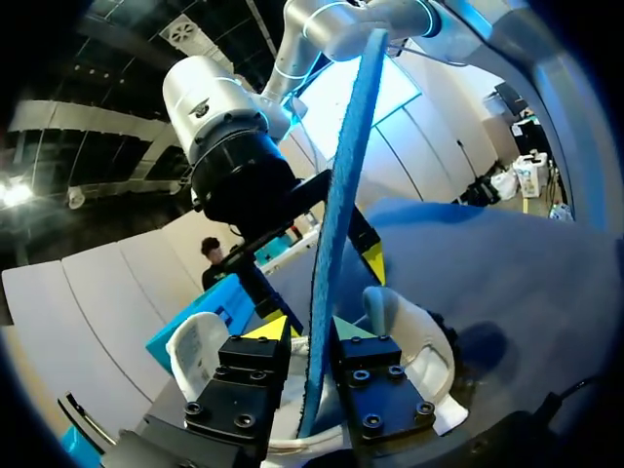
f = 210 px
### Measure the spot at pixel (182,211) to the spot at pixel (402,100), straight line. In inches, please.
about 224.2 in

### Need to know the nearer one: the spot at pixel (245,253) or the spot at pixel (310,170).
the spot at pixel (245,253)

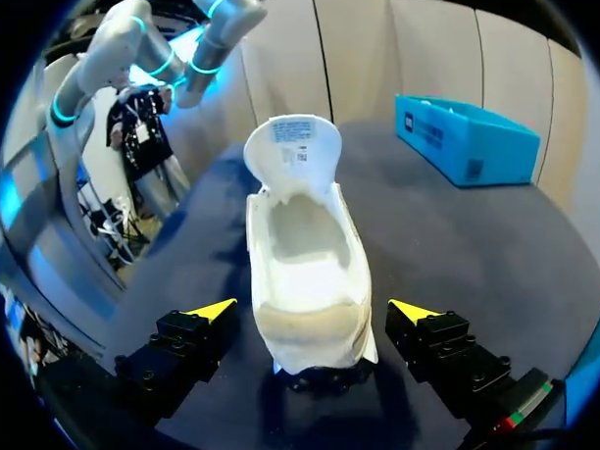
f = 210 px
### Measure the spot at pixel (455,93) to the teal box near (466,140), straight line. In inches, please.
about 66.8 in

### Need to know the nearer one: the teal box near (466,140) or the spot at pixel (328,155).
the spot at pixel (328,155)

